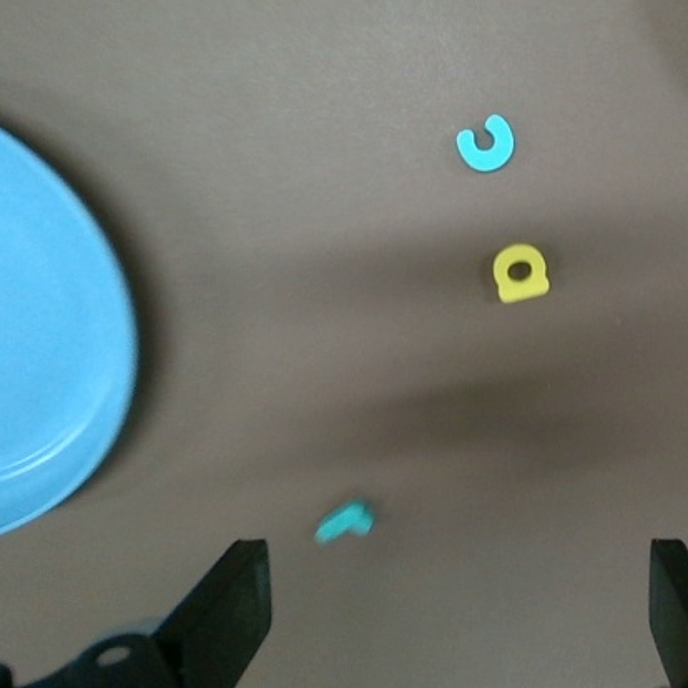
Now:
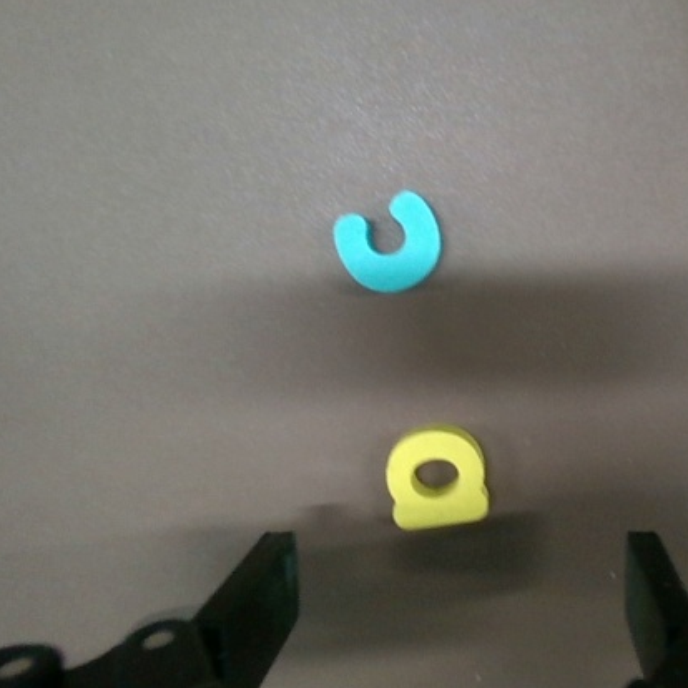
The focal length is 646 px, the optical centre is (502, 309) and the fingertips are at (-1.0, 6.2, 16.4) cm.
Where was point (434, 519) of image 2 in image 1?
[520, 295]
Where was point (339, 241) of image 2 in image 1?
[460, 146]
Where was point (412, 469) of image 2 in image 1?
[507, 268]
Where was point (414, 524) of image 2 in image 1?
[510, 299]
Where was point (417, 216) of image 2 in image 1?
[501, 128]
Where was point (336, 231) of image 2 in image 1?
[458, 140]
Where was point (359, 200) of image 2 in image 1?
[466, 121]
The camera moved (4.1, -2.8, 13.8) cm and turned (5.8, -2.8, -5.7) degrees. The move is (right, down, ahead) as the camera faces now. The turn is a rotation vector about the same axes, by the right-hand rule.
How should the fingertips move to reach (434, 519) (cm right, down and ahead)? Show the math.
Same point in image 1: (520, 295)
Lens distortion: small
With the camera's turn undone = (520, 295) rotated by (-5.8, 2.8, 5.7) degrees = (550, 364)
Disparity in y = 364 - 519 = -155 px
Pixels from centre = 364 - 309 = 55 px
Depth = (focal length × move down - pixels from centre × move ahead) / disparity = (646 × (-2.8) - 55 × 13.8) / (-155) = (-1808.8 - 759) / (-155) = -2567.8 / (-155) = 16.6 cm
Right of the camera = (x - centre x) × depth / focal length = (434 - 502) × 16.6 / 646 = -1.7 cm
Down from the camera = (y - centre y) × depth / focal length = (519 - 309) × 16.6 / 646 = 5.4 cm
Offset = (right, down, depth) - fingertips = (-1.7, 5.4, 16.6) - (-1.0, 6.2, 16.4) = (-0.7, -0.8, 0.2) cm
Would the fingertips close on that exact spot? yes
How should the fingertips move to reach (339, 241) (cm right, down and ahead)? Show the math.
Same point in image 1: (460, 146)
Lens distortion: small
With the camera's turn undone = (460, 146) rotated by (-5.8, 2.8, 5.7) degrees = (505, 212)
Disparity in x = 505 - 339 = 166 px
Pixels from centre = 505 - 502 = 3 px
Depth = (focal length × move right - pixels from centre × move ahead) / disparity = (646 × 4.1 - 3 × 13.8) / 166 = (2648.6 - 41.4) / 166 = 2607.2 / 166 = 15.7 cm
Right of the camera = (x - centre x) × depth / focal length = (339 - 502) × 15.7 / 646 = -4.0 cm
Down from the camera = (y - centre y) × depth / focal length = (241 - 309) × 15.7 / 646 = -1.7 cm
Offset = (right, down, depth) - fingertips = (-4.0, -1.7, 15.7) - (-1.0, 6.2, 16.4) = (-3.0, -7.9, -0.7) cm
Would the fingertips close on that exact spot? no
